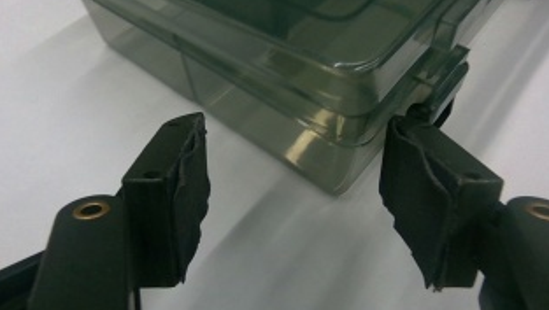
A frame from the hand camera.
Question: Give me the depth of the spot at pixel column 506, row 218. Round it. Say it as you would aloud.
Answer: Seven centimetres

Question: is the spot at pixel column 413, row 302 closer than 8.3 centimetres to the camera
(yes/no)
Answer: No

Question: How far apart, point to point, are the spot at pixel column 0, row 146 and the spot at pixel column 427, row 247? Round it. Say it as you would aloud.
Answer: Fifteen centimetres

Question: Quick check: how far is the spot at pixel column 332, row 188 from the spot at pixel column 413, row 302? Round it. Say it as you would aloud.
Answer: Four centimetres

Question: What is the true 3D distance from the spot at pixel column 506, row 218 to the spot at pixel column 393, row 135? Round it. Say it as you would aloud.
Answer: Three centimetres

